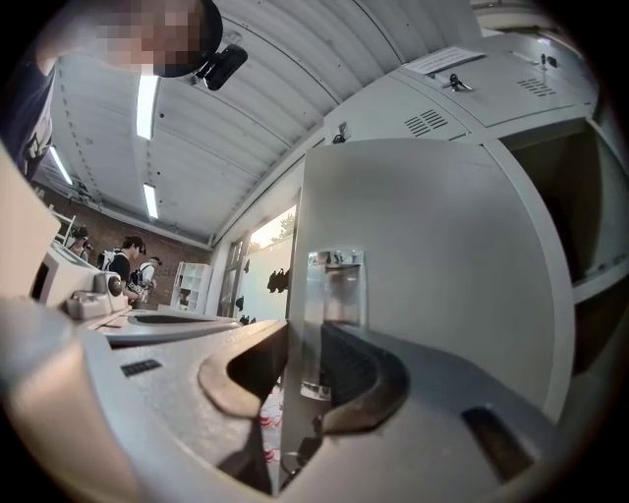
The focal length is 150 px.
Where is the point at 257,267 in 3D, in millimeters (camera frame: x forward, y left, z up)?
(2119, 731, -240)

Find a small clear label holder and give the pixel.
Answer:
(334,286)

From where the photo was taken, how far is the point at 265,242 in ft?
7.248

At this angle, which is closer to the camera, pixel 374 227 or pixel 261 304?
pixel 374 227

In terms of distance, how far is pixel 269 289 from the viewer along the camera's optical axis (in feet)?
5.640

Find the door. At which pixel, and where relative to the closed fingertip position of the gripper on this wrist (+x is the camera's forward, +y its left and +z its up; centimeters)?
(432, 256), offset (-1.0, -10.5, 4.9)

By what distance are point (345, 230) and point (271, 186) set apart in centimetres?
200.4

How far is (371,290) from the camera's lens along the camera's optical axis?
0.102 meters

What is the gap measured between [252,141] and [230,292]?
8.278 feet

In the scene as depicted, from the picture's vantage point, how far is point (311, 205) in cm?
13.0

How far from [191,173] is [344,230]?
2.727 meters

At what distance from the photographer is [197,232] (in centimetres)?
349.3

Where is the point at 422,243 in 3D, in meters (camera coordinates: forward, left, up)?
(0.101, -0.091, 0.007)

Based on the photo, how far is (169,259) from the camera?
2.995m

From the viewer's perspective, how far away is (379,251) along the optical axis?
0.108 m

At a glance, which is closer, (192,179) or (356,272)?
(356,272)

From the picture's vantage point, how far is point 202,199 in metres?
2.355

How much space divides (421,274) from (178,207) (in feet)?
12.557

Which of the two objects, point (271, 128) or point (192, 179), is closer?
point (271, 128)
